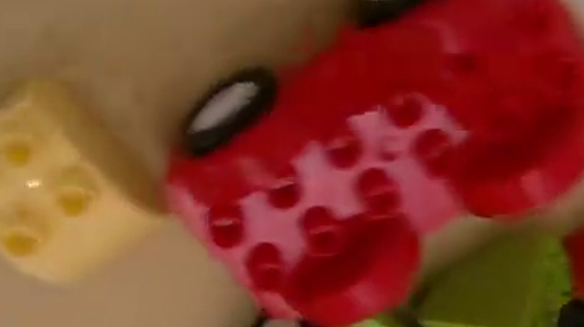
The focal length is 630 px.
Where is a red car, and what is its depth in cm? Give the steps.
Location: (455, 103)
Endpoints: (213, 251), (568, 16)
Size in pixels = √((568 − 213)² + (251 − 16)²) = 426 px
Real size ≈ 9.5 cm
Distance = focal length × real size / size in pixels = 630 × 9.5 / 426 = 14.0 cm
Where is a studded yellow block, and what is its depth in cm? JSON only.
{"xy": [44, 181], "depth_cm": 14.2}
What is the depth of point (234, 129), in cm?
13.7
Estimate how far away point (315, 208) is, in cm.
14.1
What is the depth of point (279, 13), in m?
0.151
